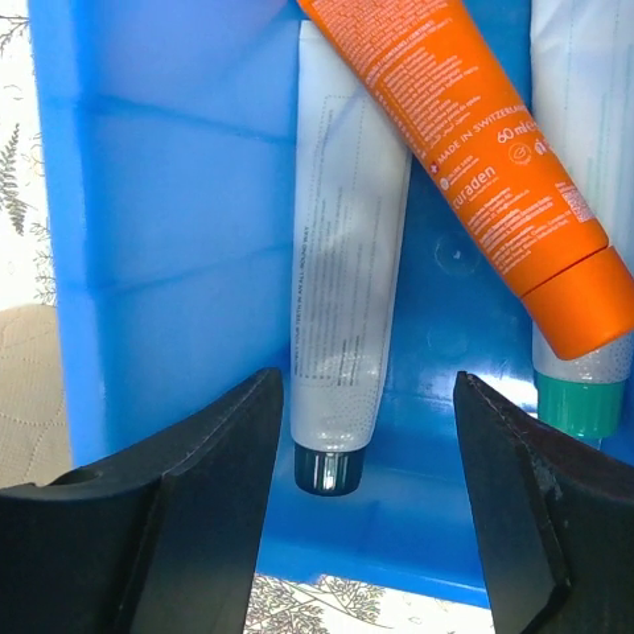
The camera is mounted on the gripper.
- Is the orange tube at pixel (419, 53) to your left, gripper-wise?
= no
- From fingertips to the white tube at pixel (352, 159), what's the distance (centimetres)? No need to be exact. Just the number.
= 8
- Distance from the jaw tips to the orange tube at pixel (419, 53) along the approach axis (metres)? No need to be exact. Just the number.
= 0.08
